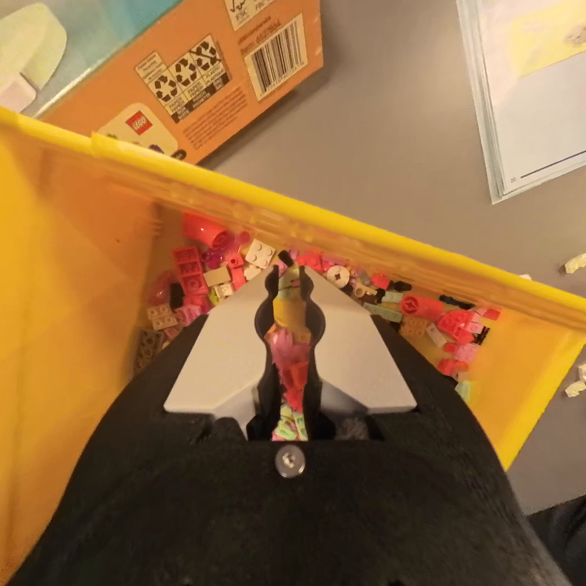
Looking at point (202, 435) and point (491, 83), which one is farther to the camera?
point (491, 83)

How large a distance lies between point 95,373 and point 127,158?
0.136 metres

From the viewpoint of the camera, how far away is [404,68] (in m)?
0.154

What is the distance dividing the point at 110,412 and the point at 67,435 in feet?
0.385

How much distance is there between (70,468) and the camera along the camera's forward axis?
0.145 m

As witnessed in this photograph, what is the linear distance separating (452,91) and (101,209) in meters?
0.217

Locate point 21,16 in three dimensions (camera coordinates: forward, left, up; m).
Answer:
(0.083, 0.091, 0.093)

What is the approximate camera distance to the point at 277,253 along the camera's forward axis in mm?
172

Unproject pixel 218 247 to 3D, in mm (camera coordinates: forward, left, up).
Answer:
(162, 49, 30)

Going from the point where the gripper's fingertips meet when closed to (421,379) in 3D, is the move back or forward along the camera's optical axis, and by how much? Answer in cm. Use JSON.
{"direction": "back", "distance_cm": 8.1}

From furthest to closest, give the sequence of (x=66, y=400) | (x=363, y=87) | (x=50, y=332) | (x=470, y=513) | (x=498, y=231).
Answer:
1. (x=498, y=231)
2. (x=363, y=87)
3. (x=66, y=400)
4. (x=50, y=332)
5. (x=470, y=513)

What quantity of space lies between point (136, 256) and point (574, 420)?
1.331 feet

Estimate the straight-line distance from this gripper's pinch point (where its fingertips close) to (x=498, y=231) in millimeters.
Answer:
161

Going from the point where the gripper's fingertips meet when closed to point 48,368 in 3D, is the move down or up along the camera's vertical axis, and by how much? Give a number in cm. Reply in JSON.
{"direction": "down", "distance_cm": 4.9}

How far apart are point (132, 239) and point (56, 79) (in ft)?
0.231

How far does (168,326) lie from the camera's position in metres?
0.175

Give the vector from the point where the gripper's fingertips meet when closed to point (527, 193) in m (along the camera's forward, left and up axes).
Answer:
(0.028, -0.172, 0.058)

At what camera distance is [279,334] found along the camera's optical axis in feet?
0.588

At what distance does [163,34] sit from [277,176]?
0.083 meters

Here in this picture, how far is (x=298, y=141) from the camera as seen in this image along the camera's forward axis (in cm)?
15.8

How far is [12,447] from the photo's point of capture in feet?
0.339

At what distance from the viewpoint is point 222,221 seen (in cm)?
13.1

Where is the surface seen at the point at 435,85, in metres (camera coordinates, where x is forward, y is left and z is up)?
(0.158, -0.092, 0.133)

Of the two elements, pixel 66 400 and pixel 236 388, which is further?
pixel 66 400

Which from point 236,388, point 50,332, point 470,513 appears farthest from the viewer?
point 50,332

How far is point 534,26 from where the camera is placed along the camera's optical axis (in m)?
0.154

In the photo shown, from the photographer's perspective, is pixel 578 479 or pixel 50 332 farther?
pixel 578 479
